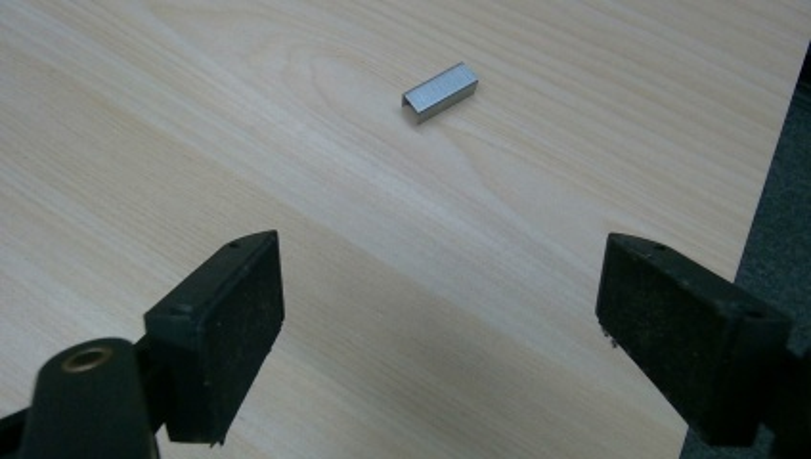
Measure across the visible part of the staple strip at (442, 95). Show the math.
Physical size ≈ 1.4 cm
Opposite edges: (433, 79), (448, 107)
Size in pixels = √((448 − 433)² + (107 − 79)²) = 32 px
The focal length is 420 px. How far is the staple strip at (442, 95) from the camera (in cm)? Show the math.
Distance = focal length × physical size / size in pixels = 420 × 1.4 / 32 = 18.4 cm
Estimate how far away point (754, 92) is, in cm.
20.4
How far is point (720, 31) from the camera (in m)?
0.216
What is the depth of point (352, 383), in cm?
15.5
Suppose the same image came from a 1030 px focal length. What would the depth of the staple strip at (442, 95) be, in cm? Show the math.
Distance = focal length × physical size / size in pixels = 1030 × 1.4 / 32 = 45.1 cm
